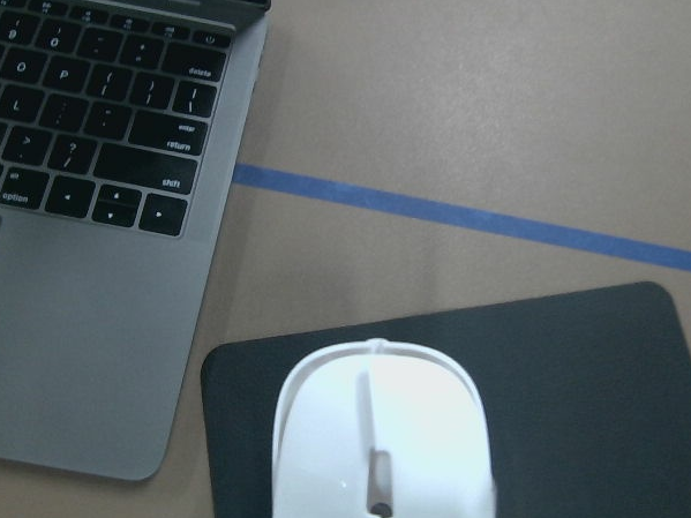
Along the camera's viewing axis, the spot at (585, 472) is 22 cm out.
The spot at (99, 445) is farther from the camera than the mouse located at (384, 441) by 3 cm.
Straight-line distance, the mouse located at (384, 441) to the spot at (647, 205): 18 cm.
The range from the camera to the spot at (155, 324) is 21 cm.
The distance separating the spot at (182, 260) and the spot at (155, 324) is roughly 3 cm.
